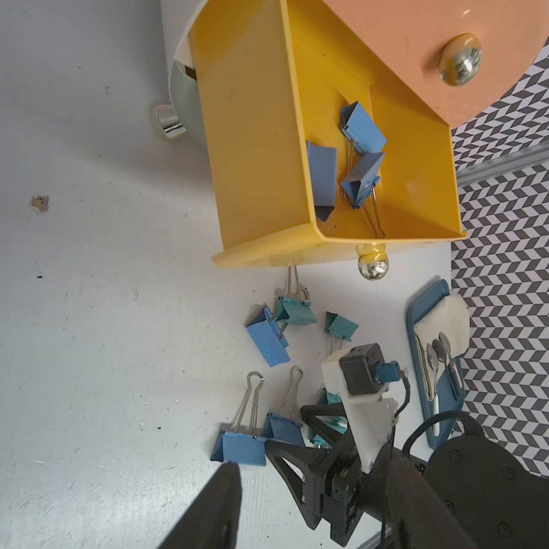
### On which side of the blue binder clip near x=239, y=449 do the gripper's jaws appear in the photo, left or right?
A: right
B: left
A

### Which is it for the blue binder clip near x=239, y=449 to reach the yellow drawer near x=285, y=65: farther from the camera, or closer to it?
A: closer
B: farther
A

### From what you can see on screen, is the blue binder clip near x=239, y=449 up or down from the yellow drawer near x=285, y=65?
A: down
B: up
A

